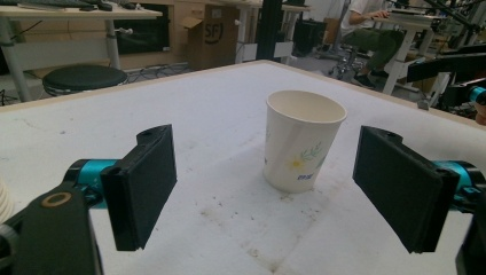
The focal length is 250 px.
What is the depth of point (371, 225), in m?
0.213
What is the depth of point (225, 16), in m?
2.510
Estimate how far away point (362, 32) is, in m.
2.674
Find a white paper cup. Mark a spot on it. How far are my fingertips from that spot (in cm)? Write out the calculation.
Where the fingertips would meet: pixel (264, 153), depth ≈ 11.4 cm
White paper cup: pixel (300, 143), depth ≈ 20.4 cm
Ahead = object depth - fingertip depth = 20.4 - 11.4 = 9.0 cm
Right of the fingertips ≈ 3.8 cm
Down from the fingertips ≈ -0.2 cm
Distance = √(ahead² + right² + down²) = √(9.0² + 3.8² + (-0.2)²) = 9.8 cm
